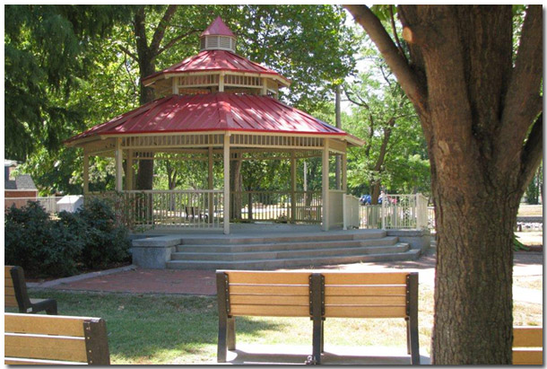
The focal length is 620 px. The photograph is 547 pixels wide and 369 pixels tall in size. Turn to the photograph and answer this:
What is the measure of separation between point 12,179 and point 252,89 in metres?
36.0

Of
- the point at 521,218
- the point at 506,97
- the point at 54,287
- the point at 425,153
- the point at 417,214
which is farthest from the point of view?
the point at 425,153

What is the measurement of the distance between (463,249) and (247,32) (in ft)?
72.8

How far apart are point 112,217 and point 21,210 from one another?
2240 millimetres

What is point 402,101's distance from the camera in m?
32.8

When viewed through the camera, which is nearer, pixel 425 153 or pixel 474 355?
pixel 474 355

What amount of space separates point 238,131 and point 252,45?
9.35 metres

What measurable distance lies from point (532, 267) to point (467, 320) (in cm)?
1269

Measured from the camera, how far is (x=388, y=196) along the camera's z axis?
19.0 m

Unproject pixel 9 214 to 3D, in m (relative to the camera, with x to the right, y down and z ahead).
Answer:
(-5.85, 0.66, 13.81)

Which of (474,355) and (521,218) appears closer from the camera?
(474,355)

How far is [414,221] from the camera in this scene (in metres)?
18.7

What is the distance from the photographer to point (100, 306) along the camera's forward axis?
31.5ft

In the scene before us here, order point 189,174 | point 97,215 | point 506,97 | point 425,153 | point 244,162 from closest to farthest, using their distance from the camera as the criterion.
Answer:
point 506,97, point 97,215, point 244,162, point 189,174, point 425,153

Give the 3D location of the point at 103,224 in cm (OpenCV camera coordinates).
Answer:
(-408, 95, 1495)

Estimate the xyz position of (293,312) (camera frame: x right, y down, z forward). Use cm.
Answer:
(19, 123, 600)

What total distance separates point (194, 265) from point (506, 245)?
1122 centimetres

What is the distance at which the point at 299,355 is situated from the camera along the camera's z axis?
5969 mm

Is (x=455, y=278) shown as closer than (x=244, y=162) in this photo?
Yes

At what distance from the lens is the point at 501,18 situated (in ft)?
13.0

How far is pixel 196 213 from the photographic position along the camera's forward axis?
20.1 m

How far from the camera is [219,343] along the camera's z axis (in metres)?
5.95

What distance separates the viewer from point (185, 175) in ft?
160
